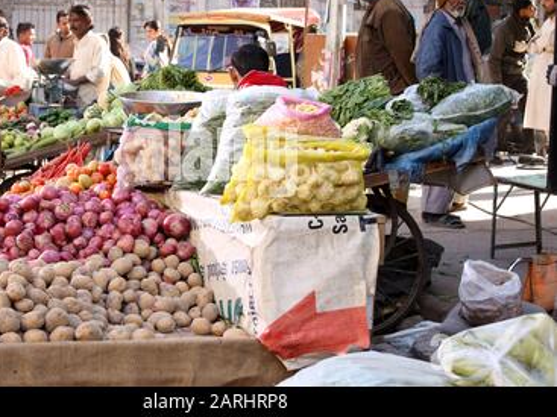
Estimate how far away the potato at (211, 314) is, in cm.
603.1
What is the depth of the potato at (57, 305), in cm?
582.0
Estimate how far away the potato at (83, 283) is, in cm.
610.5
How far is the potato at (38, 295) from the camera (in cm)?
588.9
